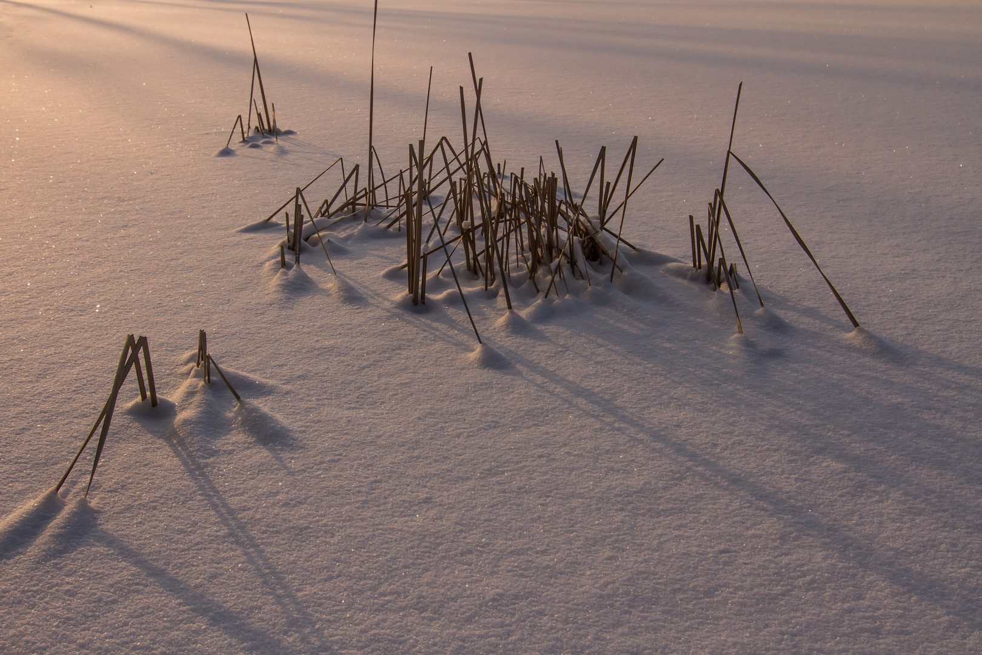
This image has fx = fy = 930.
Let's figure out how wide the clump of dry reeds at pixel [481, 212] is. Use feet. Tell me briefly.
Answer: About 2.6 feet.
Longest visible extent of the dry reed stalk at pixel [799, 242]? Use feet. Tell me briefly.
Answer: Around 1.4 feet, longest side.
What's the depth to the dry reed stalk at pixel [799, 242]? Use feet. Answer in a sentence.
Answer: The camera is 6.4 feet from the dry reed stalk at pixel [799, 242].
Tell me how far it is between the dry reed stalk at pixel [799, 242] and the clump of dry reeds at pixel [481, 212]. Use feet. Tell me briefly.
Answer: Looks like 2.3 feet.
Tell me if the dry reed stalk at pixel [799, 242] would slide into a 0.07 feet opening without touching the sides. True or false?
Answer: true
